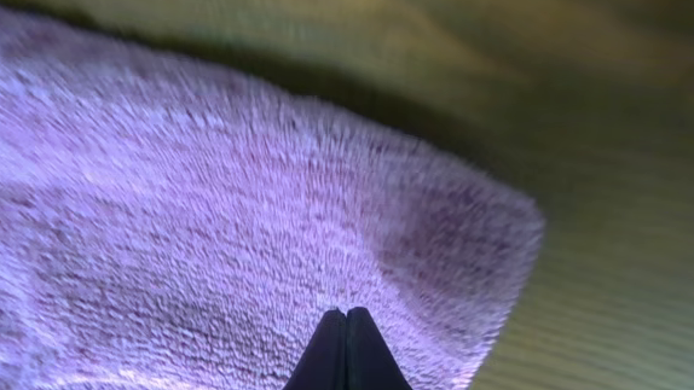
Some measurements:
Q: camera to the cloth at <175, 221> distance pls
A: Somewhere near 12.2 centimetres.
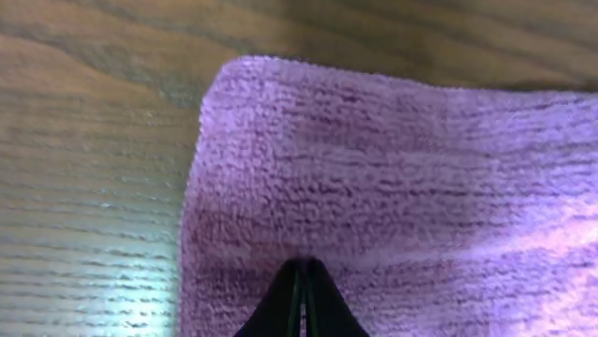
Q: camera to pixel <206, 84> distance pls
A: Somewhere near 9.8 centimetres.
